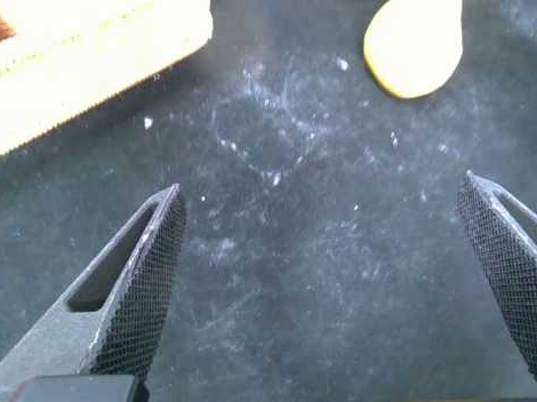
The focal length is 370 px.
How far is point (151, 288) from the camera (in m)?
0.095
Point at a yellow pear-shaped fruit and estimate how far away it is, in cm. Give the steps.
Position in the image: (411, 43)
Edges: (363, 49), (462, 49)
Apparent span = 462 - 363 = 99 px
Real span ≈ 7.1 cm
Depth = focal length · real span / apparent span = 370 · 7.1 / 99 = 26.5 cm
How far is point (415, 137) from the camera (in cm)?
29.0
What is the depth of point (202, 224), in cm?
23.0
